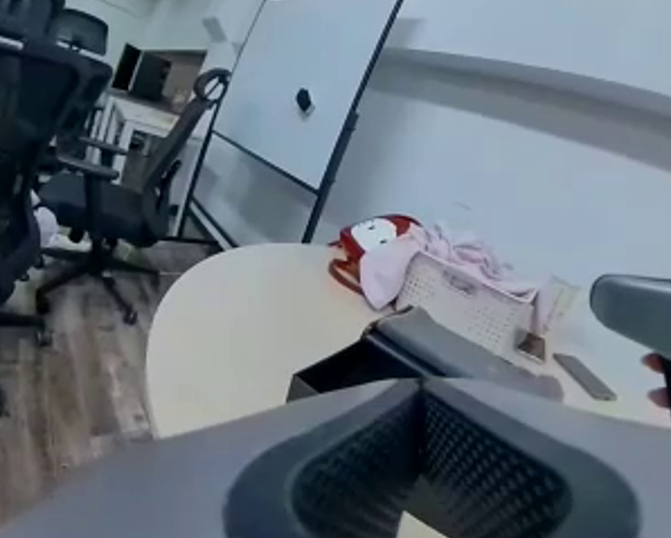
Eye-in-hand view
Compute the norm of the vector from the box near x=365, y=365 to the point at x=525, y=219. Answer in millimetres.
Approximately 806 mm.

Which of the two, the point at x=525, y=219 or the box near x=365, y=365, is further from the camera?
The point at x=525, y=219.

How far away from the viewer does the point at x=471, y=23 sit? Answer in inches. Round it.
Approximately 36 in.

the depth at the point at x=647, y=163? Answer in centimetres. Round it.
Approximately 67 cm.

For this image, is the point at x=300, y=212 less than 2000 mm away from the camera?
Yes.

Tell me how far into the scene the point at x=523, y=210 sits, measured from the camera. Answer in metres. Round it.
Approximately 0.96 m.

